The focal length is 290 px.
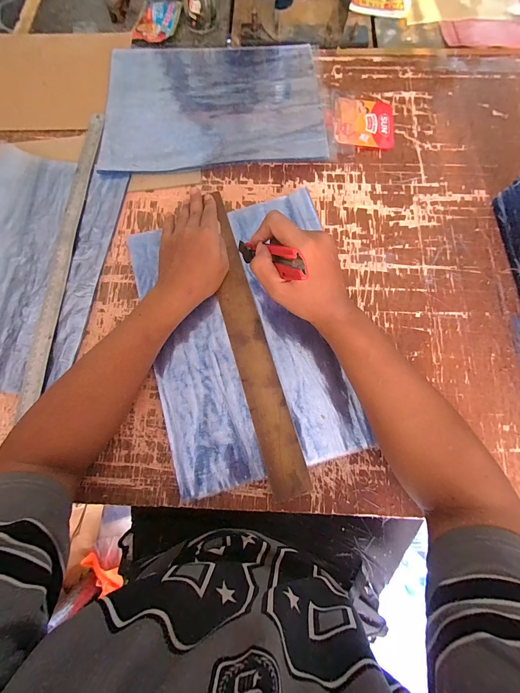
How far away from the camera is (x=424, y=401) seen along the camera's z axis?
12.11 inches

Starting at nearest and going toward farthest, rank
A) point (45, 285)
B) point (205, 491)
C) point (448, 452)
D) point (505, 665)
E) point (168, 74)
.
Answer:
1. point (505, 665)
2. point (448, 452)
3. point (205, 491)
4. point (45, 285)
5. point (168, 74)

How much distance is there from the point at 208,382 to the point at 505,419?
1.265 feet

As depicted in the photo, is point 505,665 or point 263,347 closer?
point 505,665

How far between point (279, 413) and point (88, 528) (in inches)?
47.36

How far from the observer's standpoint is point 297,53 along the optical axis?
1.755 ft

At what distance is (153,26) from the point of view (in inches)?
22.75

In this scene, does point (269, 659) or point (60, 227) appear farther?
point (60, 227)

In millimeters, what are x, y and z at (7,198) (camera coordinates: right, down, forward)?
(-386, -225, 446)

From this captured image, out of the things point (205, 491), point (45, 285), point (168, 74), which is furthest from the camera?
point (168, 74)

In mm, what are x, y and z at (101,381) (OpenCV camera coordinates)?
(-180, 39, 331)

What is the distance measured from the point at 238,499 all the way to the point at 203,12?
835mm

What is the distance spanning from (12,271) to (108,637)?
463 mm

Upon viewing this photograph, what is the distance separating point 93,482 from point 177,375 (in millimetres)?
170

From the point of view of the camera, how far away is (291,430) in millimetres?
360

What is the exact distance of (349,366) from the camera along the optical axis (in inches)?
13.07

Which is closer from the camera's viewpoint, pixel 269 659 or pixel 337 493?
pixel 269 659

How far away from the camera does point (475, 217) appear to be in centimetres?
44.6

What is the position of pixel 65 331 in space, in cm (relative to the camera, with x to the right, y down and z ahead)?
(-27.1, -2.0, 40.7)

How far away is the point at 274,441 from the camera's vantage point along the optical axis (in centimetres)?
35.8

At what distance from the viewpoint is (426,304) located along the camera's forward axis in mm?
412

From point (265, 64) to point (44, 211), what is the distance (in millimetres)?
462

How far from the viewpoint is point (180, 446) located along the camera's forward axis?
0.36 metres
